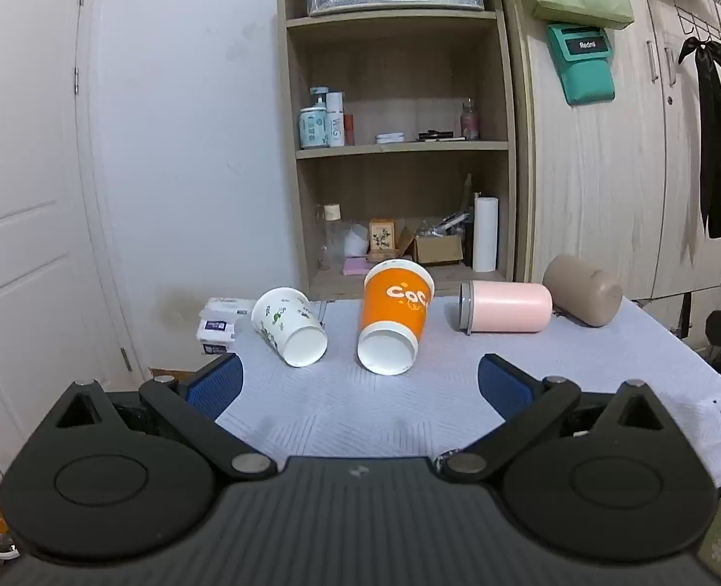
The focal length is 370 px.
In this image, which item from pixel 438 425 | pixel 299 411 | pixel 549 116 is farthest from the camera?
pixel 549 116

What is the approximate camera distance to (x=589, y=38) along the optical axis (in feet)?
1.617

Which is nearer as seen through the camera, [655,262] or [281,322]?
[281,322]

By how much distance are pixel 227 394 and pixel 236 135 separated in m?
1.113

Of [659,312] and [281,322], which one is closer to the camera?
[281,322]

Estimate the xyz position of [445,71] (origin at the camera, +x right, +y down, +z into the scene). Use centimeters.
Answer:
(24.1, -61.5, 87.6)

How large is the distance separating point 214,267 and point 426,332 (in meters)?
0.973

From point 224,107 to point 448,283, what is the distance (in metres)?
0.870

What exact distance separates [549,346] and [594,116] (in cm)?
54.9

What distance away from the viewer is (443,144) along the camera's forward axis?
28.08 inches

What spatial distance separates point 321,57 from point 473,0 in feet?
1.540

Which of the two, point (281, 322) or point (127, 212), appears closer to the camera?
point (281, 322)

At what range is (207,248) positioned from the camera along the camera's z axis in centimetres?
118.9

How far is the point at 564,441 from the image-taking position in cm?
6.2

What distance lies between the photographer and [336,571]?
0.039m

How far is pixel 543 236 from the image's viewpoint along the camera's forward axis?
27.80 inches

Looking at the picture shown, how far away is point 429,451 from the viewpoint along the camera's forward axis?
271mm

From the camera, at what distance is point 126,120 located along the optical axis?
101.2cm

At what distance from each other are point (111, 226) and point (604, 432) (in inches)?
59.73

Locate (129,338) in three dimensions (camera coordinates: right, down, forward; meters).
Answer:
(-0.946, 0.199, 1.290)

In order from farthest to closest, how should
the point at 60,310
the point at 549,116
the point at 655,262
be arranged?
1. the point at 60,310
2. the point at 655,262
3. the point at 549,116

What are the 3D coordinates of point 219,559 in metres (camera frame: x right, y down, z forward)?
(-0.019, 0.037, 0.038)

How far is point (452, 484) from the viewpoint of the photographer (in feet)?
0.185
